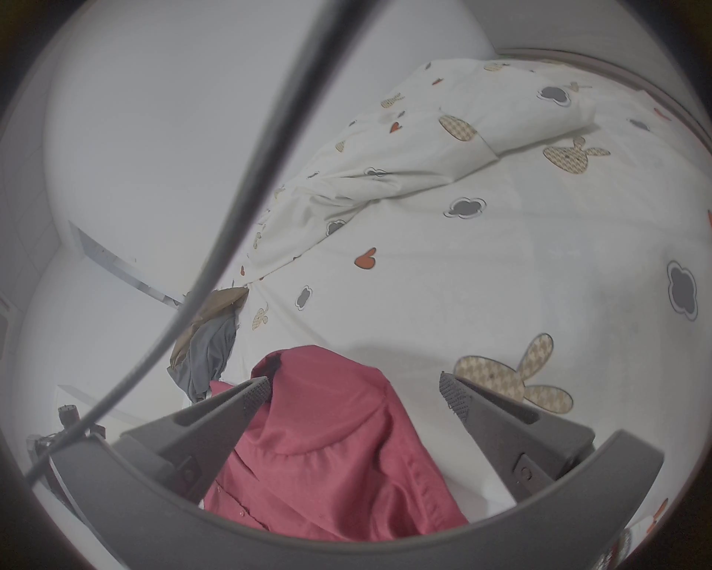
farther from camera (the spot at 470,337 vs the spot at 415,217) = The spot at 415,217
camera range to the spot at 332,205 = 342 mm
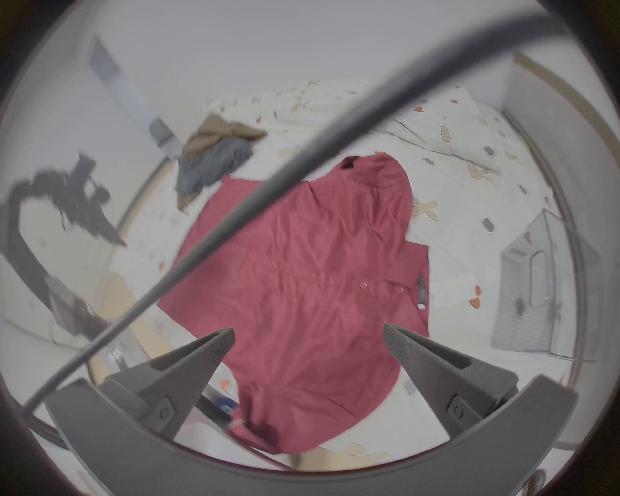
farther from camera (the spot at 390,199 vs the spot at 203,225) = The spot at 203,225
camera range to the spot at 458,302 = 233 mm
